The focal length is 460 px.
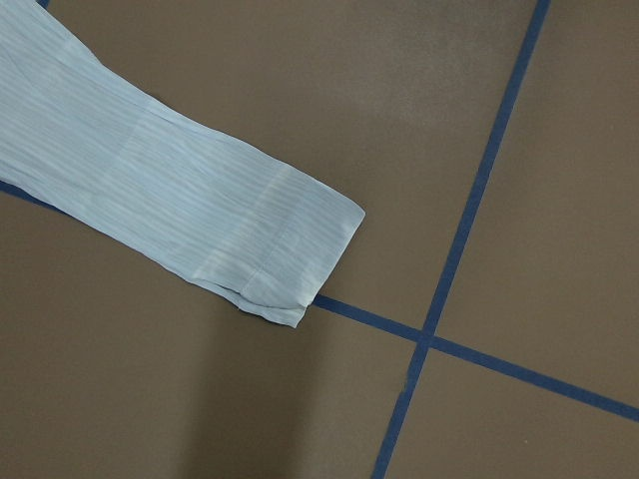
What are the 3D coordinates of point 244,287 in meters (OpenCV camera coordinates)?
(-0.061, 0.040, 0.369)

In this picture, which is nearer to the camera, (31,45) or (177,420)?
(177,420)

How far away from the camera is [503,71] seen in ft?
1.221

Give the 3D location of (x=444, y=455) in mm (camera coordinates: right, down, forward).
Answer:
(96, 169, 357)

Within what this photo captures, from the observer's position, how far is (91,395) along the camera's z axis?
14.76 inches

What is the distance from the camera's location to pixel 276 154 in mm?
379

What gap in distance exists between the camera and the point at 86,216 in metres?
0.383

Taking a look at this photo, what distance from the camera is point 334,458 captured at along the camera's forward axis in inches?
14.24

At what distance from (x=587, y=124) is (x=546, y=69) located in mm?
55

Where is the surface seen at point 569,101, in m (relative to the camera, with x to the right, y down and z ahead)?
(0.198, -0.109, 0.368)

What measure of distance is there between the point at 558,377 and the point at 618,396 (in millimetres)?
47

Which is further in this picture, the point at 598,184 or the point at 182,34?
the point at 182,34

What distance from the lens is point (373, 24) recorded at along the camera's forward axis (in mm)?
381

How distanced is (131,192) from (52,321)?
4.93 inches

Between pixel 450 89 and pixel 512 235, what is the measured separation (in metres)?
0.127

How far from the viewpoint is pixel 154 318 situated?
376 mm

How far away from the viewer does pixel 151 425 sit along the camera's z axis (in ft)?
1.217

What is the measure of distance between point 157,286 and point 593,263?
13.68 inches

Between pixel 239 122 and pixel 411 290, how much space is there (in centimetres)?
19.7

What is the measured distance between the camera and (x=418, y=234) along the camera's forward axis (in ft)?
1.208
